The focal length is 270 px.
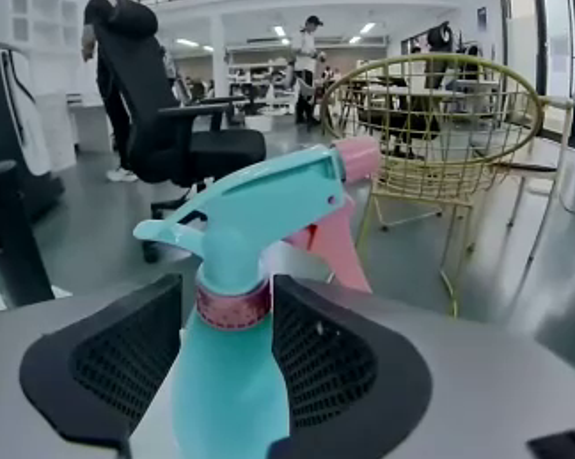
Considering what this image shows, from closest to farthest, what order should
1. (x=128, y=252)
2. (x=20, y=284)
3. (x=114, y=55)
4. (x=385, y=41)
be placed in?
(x=20, y=284) < (x=114, y=55) < (x=128, y=252) < (x=385, y=41)

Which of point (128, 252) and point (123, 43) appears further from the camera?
point (128, 252)

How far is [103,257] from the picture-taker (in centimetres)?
95.0

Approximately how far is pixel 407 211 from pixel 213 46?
197.85 inches

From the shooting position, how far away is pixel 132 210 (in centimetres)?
132.5

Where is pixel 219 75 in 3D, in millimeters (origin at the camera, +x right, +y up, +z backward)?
(-1304, 3117, -4687)

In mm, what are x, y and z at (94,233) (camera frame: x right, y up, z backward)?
(-899, -67, -1086)

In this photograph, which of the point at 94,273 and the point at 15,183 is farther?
the point at 94,273

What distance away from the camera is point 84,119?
215.5cm

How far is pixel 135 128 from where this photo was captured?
757mm

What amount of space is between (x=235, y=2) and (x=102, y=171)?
449.6 cm

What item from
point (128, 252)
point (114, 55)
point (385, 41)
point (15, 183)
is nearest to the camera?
point (15, 183)

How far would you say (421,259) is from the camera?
112.6 centimetres

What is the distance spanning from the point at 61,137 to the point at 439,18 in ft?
23.051

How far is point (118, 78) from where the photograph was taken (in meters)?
0.654

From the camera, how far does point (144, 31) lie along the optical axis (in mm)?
768

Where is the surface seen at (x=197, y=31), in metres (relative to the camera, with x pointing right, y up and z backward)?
(-1.885, 4.473, -4.691)

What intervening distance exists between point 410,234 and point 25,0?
132.56 inches

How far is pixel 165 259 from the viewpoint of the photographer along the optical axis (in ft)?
3.277

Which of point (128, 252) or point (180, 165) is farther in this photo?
point (128, 252)

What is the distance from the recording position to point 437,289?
38.33 inches

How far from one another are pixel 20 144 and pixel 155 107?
82.8cm

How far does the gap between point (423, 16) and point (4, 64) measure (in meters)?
6.806
